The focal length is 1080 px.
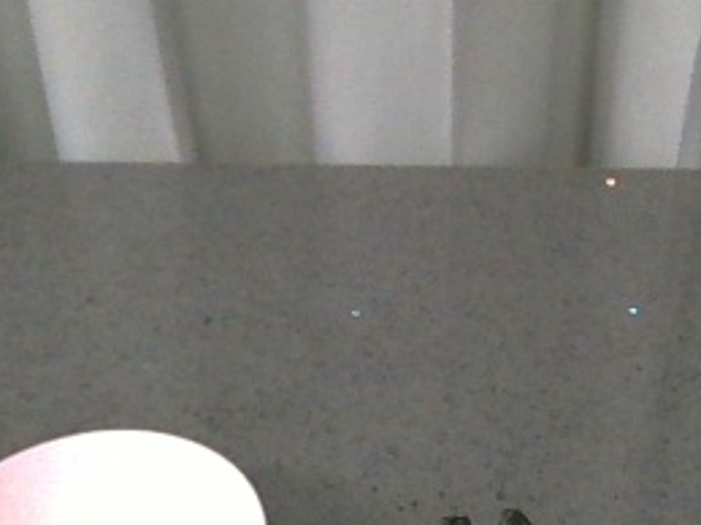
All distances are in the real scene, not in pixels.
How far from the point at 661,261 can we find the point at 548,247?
0.211 feet

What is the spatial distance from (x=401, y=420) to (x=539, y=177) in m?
0.28

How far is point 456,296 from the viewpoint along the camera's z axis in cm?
57.2

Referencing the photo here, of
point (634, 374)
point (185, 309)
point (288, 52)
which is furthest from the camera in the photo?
point (288, 52)

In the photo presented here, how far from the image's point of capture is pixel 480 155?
2.259 ft

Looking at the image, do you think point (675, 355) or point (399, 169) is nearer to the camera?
point (675, 355)

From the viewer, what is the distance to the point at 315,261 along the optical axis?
60.7 cm

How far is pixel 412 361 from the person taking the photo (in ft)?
1.71

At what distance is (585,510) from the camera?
1.403 ft

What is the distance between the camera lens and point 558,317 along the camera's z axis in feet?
1.81

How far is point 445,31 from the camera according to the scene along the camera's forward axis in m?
0.64

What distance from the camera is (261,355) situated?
528 mm

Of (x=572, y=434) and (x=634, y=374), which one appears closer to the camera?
(x=572, y=434)

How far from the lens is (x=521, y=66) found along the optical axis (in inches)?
26.12

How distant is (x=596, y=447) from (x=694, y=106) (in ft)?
0.91

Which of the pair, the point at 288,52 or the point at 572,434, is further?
the point at 288,52

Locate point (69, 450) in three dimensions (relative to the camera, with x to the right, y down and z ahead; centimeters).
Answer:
(-10.6, 7.2, 41.1)

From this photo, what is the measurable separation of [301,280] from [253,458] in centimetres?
14.8

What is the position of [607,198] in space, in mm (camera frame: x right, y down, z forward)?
(162, -40, 673)

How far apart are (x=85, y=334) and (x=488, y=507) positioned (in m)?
0.23

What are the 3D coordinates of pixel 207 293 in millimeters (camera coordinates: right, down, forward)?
(-75, 17, 577)

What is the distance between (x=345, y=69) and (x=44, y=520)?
1.177 feet

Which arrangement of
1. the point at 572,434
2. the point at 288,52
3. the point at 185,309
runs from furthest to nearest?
the point at 288,52 → the point at 185,309 → the point at 572,434
